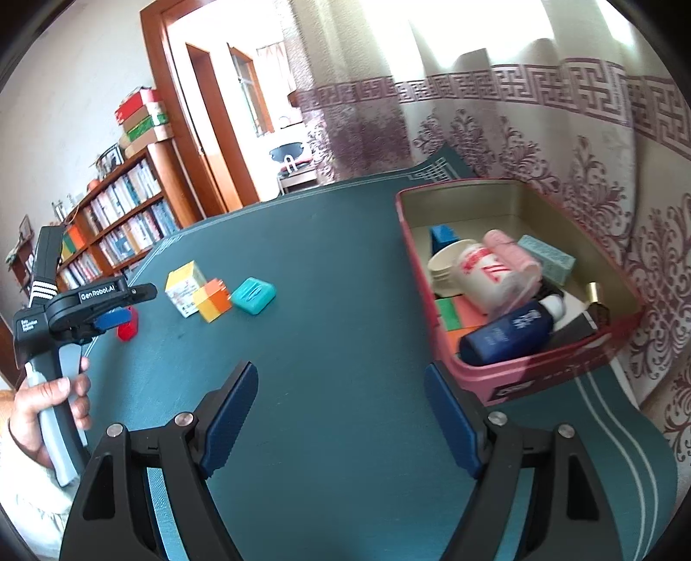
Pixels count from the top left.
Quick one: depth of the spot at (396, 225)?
The estimated depth of the spot at (396, 225) from the camera is 13.9 in.
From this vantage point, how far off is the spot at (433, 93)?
From the lens, the spot at (433, 93) is about 14.6 in away.
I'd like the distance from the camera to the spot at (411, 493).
As far as I can tell, the spot at (411, 493) is 4.9 in from the camera.
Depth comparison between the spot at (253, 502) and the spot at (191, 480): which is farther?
Of the spot at (253, 502) and the spot at (191, 480), the more distant from the viewpoint is the spot at (253, 502).
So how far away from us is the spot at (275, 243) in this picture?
From the lens, the spot at (275, 243) is about 15.7 in away.
